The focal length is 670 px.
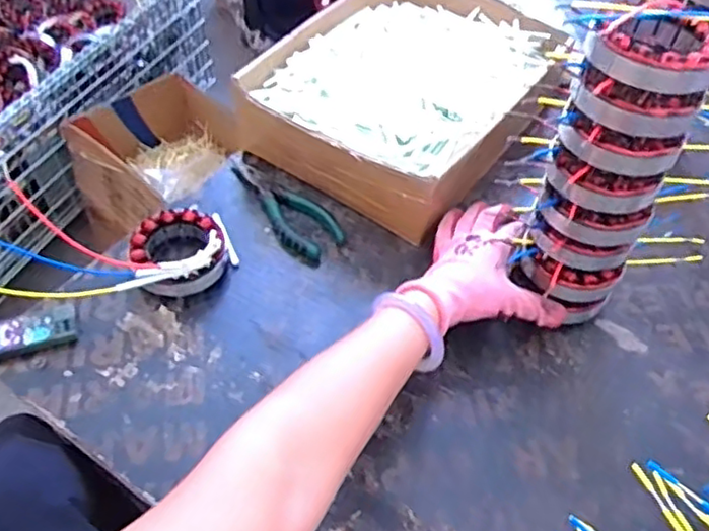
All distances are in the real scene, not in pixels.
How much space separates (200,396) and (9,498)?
14.9 cm

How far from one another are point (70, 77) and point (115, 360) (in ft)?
2.559

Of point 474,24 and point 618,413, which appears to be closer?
point 618,413

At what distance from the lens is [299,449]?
0.383 metres

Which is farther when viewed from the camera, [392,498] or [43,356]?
[43,356]

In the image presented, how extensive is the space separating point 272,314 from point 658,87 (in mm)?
354

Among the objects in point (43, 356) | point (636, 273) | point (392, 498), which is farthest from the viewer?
point (636, 273)

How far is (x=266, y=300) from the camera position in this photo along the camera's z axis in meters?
0.605

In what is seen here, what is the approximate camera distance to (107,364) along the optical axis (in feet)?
1.822

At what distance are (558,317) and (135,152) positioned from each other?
95.0 centimetres

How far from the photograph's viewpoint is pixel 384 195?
2.083 feet

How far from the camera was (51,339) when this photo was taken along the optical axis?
0.562 m

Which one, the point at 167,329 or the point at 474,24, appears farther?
the point at 474,24

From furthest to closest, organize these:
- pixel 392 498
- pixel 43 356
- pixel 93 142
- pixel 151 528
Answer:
1. pixel 93 142
2. pixel 43 356
3. pixel 392 498
4. pixel 151 528

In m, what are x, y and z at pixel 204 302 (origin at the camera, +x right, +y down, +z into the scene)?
(-0.137, 0.034, 0.607)

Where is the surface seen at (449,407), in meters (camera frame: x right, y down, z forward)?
(0.078, 0.116, 0.544)

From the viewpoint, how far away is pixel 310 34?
702mm

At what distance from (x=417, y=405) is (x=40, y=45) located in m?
1.096

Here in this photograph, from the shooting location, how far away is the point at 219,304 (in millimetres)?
608

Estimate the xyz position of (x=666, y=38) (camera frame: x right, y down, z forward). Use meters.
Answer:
(0.216, -0.158, 0.460)

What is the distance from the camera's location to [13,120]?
108.9cm

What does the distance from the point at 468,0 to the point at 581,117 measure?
405mm

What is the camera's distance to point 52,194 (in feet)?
3.917
